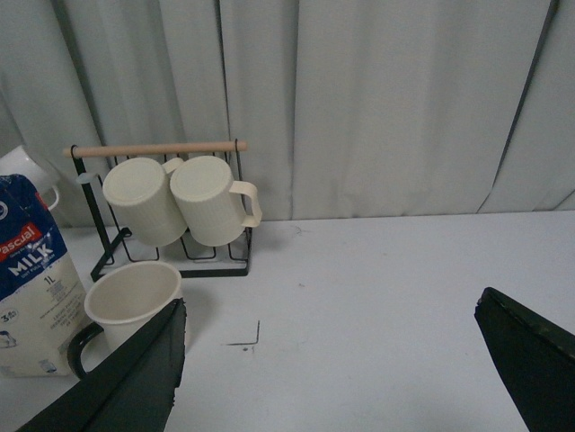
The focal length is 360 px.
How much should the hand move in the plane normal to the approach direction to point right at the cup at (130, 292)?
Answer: 18.9 centimetres to the left; 20.6 centimetres down.
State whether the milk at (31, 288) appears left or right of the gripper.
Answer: Left.
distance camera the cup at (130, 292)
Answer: 40.8 centimetres.
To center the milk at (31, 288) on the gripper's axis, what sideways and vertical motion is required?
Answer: 23.4 centimetres to the left; 13.9 centimetres down.
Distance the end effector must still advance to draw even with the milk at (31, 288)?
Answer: 16.4 centimetres.
